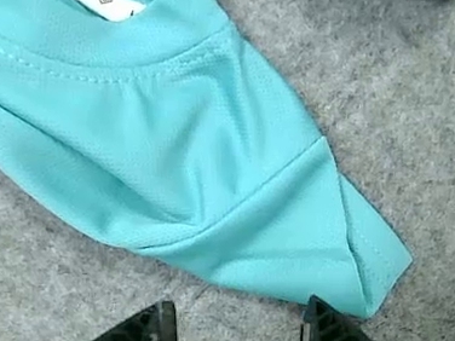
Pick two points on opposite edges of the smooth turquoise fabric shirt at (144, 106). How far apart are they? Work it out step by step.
Actual size ≈ 8.5 cm
Edges: (45, 206), (230, 21)
Size in the image = √((230 - 45)² + (206 - 21)²) = 262 px
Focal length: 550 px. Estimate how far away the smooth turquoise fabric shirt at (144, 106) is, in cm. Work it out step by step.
Distance from the camera = focal length × actual size / size in the image = 550 × 8.5 / 262 = 17.8 cm
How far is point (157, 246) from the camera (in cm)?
18.3
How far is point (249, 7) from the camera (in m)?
0.195
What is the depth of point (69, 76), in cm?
17.3
